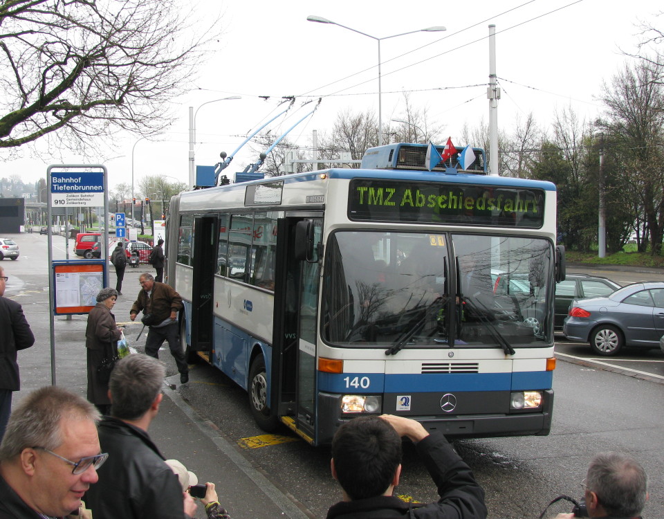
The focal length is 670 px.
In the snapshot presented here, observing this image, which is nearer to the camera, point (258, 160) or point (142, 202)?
point (258, 160)

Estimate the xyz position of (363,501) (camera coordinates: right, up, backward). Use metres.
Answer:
(0.11, -0.81, -2.23)

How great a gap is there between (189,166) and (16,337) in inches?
938

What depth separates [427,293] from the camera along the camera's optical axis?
602cm

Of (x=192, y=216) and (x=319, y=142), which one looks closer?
(x=192, y=216)

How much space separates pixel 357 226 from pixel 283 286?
1.40 m

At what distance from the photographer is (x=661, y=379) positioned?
11.1 meters

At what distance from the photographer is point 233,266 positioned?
905 cm

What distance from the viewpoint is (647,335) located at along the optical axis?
12.9 meters

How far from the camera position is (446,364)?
6008mm

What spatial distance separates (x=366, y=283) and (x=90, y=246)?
45.1 metres

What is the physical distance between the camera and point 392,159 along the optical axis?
6.72m

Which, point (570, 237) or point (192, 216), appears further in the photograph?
point (570, 237)

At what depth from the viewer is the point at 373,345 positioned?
5898 mm

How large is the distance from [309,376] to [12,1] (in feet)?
25.2

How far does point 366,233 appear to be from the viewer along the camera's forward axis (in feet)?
19.8

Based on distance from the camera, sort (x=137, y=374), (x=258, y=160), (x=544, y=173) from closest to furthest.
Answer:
(x=137, y=374) < (x=258, y=160) < (x=544, y=173)

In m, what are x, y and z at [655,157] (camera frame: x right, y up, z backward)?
(17.87, 5.64, -36.75)

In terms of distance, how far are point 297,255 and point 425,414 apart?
6.02 ft

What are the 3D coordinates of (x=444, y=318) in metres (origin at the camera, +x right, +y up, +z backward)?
(1.02, -0.54, -6.04)

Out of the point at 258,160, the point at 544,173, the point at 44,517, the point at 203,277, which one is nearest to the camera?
the point at 44,517

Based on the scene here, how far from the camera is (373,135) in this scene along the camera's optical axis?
45.1m

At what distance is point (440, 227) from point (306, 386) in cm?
201
